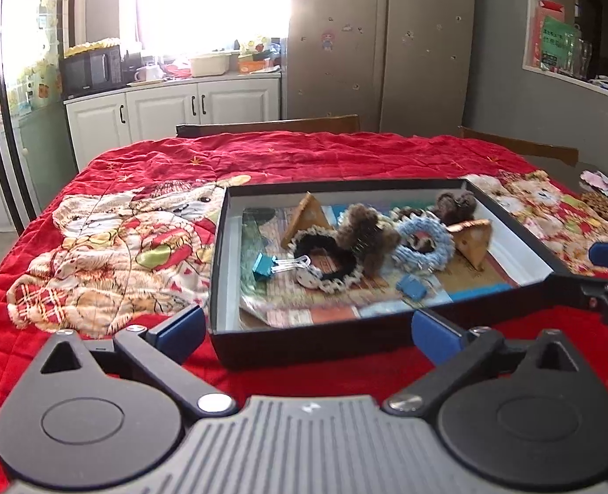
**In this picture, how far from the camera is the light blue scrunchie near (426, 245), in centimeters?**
That's 31.0 centimeters.

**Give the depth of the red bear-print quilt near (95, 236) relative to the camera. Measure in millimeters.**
It's roughly 338 millimeters from the lens.

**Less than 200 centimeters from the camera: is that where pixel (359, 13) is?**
yes

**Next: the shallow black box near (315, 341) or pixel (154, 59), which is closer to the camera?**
Closer: the shallow black box near (315, 341)

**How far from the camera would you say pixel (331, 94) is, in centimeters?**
I'd say 134.3 centimeters.

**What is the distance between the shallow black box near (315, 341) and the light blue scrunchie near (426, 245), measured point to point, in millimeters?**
They're about 167 millimeters apart.

